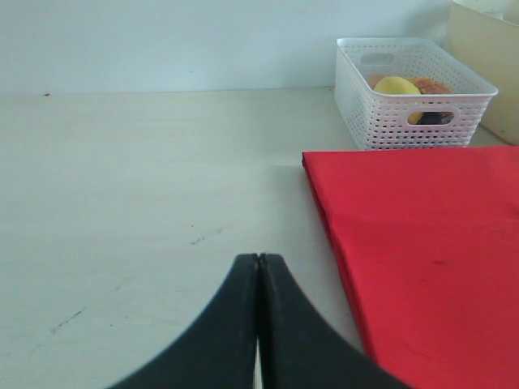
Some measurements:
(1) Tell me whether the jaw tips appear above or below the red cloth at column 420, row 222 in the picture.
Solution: Below.
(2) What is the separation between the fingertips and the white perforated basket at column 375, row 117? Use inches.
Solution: 15.0 in.
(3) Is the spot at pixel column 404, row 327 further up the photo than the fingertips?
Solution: No.
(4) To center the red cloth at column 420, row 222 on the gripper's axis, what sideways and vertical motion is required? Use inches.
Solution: 5.9 in to the right; 4.0 in down.
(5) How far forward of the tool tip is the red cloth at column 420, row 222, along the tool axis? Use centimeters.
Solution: 23.8 cm.
